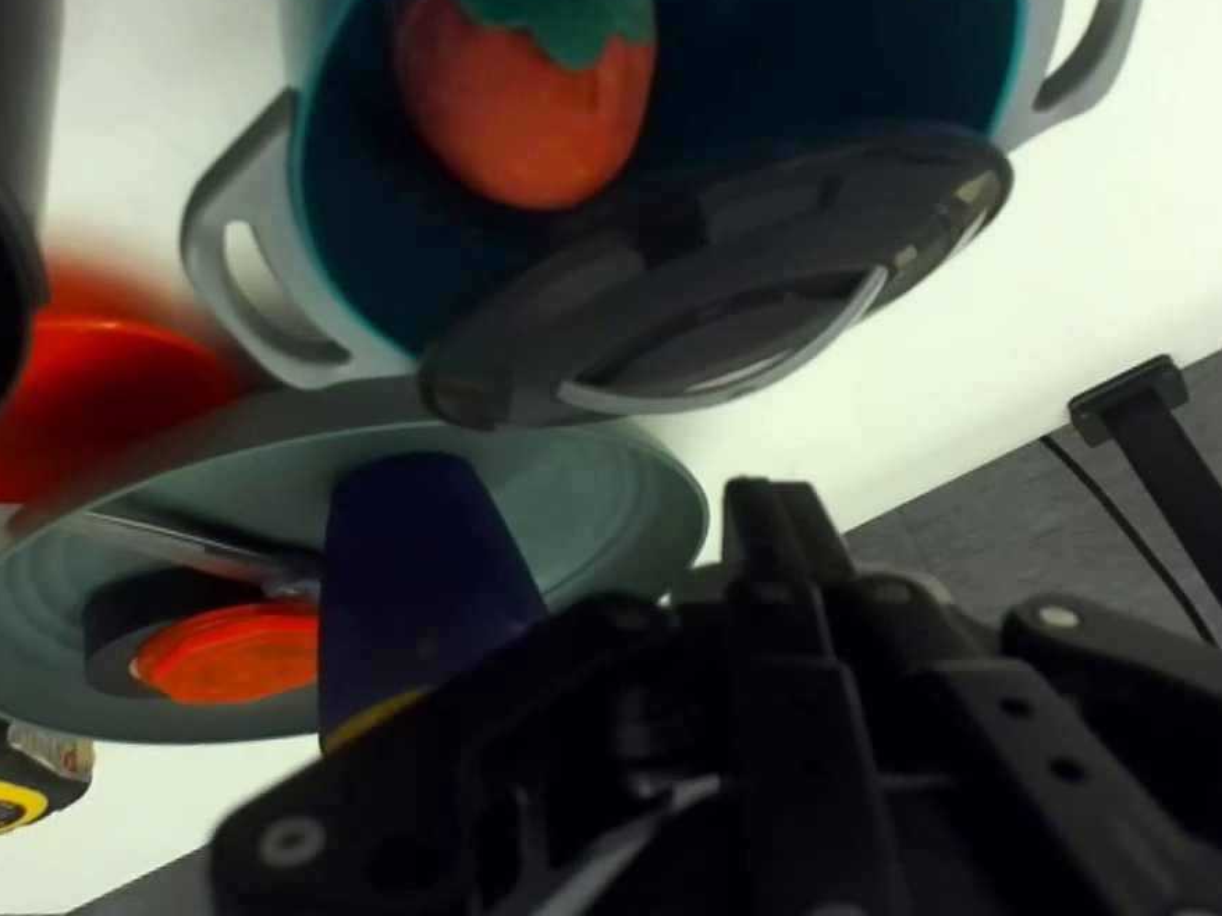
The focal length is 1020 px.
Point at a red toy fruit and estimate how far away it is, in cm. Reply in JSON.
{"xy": [526, 95], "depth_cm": 17.8}
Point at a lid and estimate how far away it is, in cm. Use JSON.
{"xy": [720, 274], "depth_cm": 15.6}
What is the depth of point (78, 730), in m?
0.375
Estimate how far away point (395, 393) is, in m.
0.264
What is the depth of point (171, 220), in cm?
24.7
